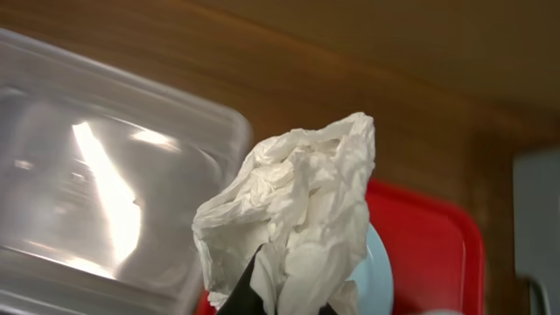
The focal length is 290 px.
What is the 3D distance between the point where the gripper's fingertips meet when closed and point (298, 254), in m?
0.017

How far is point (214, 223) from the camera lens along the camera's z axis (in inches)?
4.17

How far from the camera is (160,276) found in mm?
291

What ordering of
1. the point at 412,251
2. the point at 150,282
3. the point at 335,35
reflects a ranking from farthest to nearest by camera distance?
1. the point at 335,35
2. the point at 412,251
3. the point at 150,282

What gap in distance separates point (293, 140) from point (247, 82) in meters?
0.284

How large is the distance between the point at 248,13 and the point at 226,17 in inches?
1.36

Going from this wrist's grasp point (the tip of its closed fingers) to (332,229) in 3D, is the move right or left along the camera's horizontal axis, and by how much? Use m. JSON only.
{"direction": "right", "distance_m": 0.017}

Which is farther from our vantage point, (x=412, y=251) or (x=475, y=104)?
(x=475, y=104)

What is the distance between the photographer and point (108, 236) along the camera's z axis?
294 mm

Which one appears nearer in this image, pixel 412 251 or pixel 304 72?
pixel 412 251

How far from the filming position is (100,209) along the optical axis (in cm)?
30.0

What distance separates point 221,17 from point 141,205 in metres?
0.276

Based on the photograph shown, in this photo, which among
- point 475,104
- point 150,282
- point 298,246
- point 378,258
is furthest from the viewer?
point 475,104

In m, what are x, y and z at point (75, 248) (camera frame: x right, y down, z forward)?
(-0.209, 0.091, 0.286)

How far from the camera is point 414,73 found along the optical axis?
1.319ft

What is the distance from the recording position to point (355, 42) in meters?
0.382

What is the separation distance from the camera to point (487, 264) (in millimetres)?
351

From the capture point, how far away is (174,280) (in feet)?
0.955

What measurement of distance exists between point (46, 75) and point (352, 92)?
35.6 centimetres

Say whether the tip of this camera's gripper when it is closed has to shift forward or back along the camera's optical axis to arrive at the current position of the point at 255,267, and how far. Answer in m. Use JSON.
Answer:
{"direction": "back", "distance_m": 0.021}

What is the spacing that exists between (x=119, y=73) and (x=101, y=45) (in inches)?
6.53

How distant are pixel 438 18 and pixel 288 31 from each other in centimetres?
18.7

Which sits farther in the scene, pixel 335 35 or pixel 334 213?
pixel 335 35

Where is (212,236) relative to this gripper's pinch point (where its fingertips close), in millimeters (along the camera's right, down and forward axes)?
(-25, -4, 12)

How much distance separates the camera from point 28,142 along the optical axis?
1.007ft

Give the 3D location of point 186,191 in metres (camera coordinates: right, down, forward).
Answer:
(-0.106, 0.037, 0.320)

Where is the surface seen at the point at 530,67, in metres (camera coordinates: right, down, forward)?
(0.302, -0.109, 0.339)
